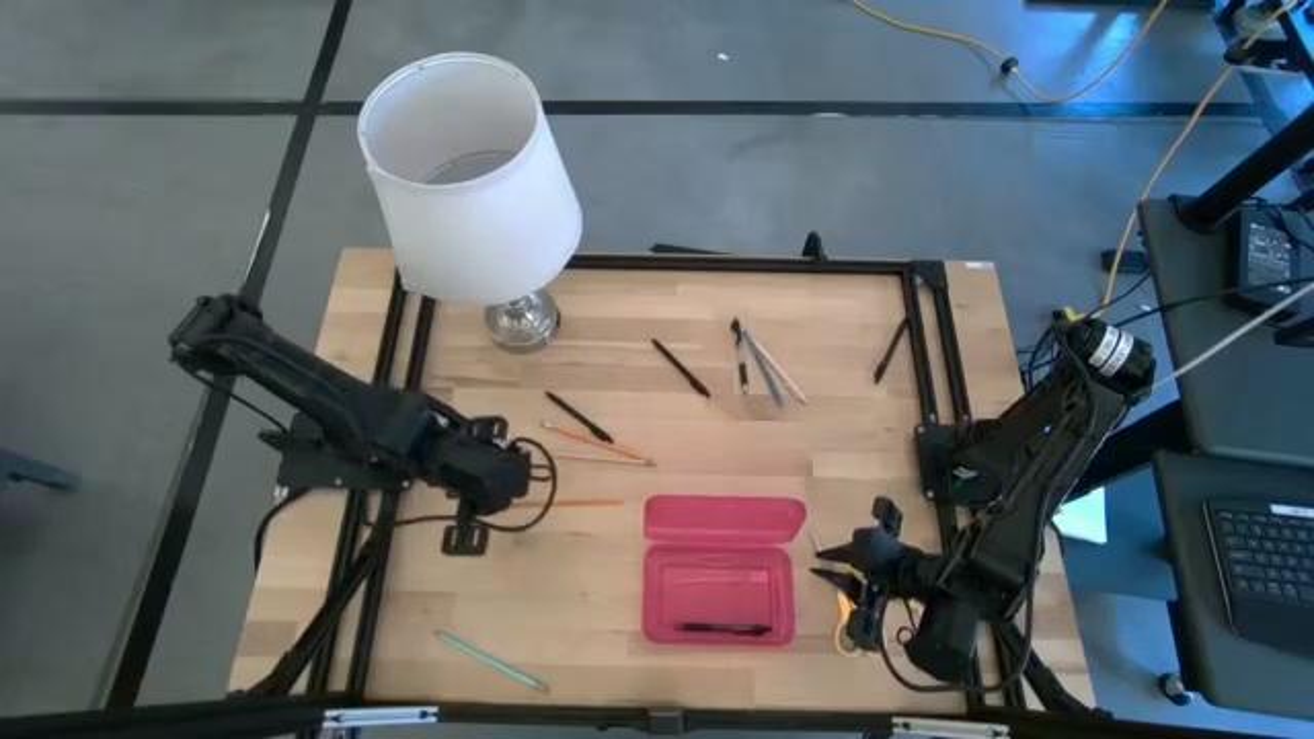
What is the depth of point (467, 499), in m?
0.81
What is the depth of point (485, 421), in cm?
86.3
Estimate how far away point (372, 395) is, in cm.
67.8
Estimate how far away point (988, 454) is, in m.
0.88
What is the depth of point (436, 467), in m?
0.70
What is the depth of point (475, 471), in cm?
68.1
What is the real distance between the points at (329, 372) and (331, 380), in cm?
0.9
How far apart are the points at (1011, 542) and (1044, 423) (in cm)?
21.6
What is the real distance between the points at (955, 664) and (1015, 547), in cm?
13.4
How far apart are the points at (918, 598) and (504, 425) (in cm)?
54.6
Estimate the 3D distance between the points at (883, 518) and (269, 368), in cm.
71.5
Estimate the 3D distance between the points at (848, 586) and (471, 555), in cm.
45.4
